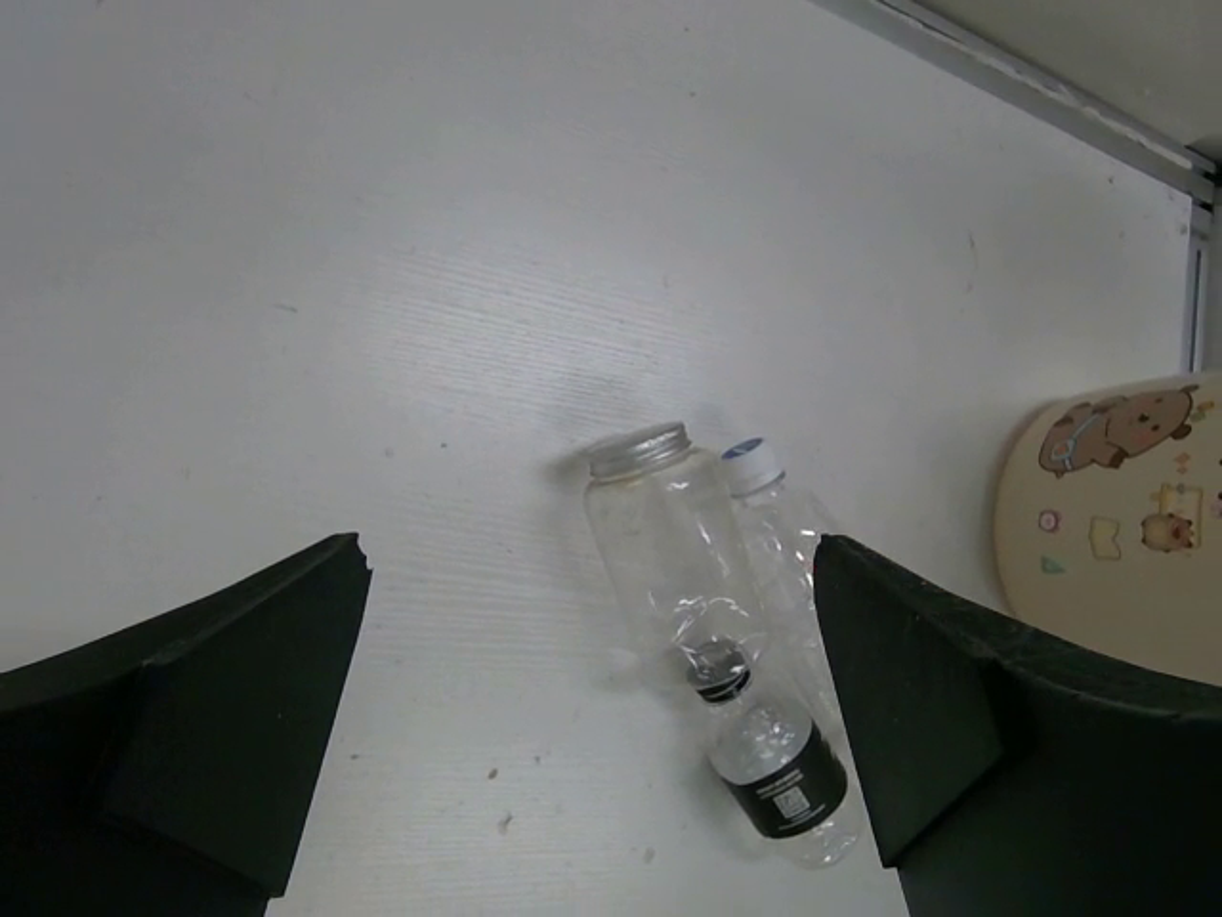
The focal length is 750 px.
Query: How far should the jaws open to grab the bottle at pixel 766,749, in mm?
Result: Best guess: 58 millimeters.
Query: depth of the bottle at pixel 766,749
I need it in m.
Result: 0.399 meters from the camera.
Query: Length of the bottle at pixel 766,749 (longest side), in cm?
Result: That's around 14.1 centimeters.
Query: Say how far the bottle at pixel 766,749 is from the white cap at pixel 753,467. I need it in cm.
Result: I'd say 15.2 centimeters.
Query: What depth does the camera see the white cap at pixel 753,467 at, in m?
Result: Estimated at 0.406 meters.
